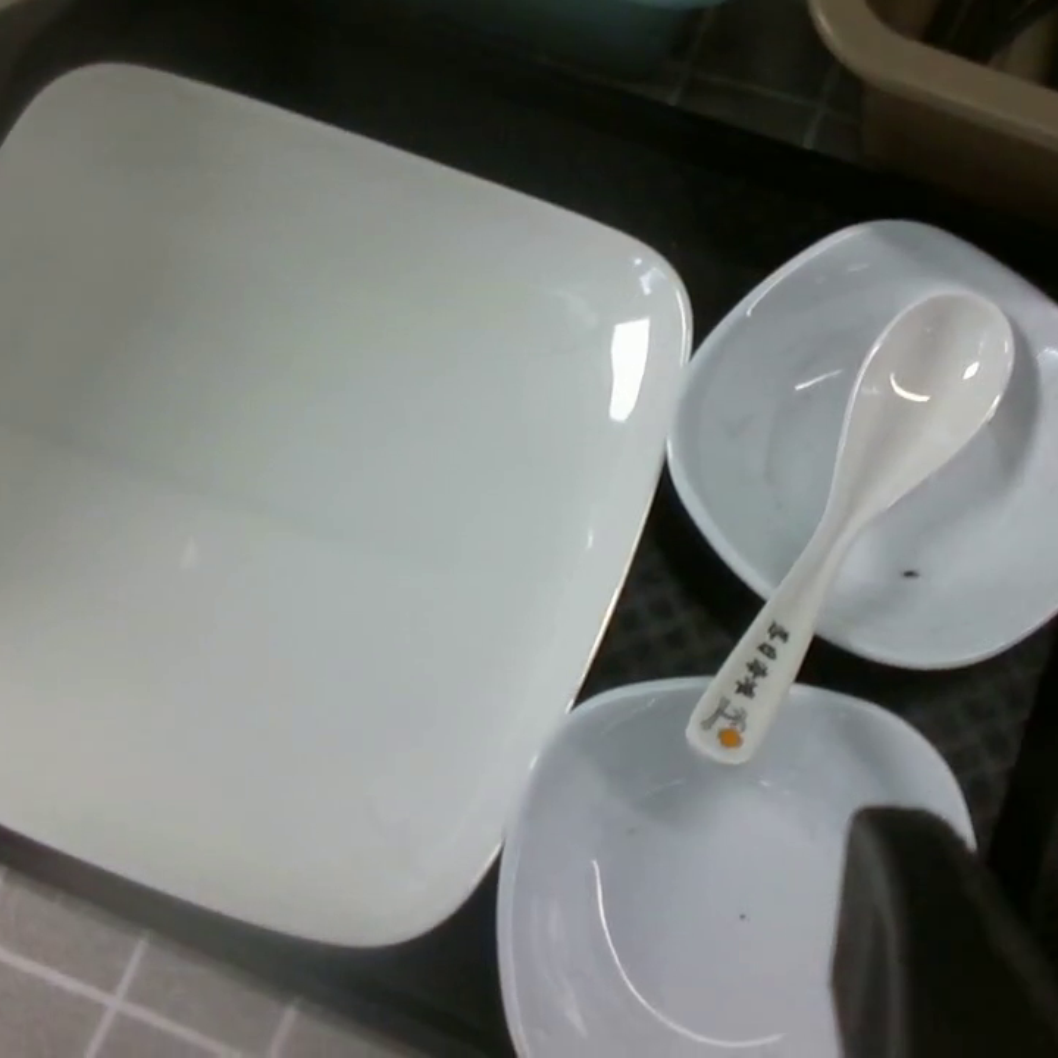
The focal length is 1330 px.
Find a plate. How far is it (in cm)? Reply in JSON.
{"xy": [190, 582], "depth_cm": 41.1}
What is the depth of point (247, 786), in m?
0.392
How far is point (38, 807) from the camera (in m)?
0.386
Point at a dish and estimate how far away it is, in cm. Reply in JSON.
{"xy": [673, 861], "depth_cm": 38.7}
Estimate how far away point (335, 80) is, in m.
0.462
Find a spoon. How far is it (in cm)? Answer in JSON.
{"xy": [933, 372], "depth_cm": 41.1}
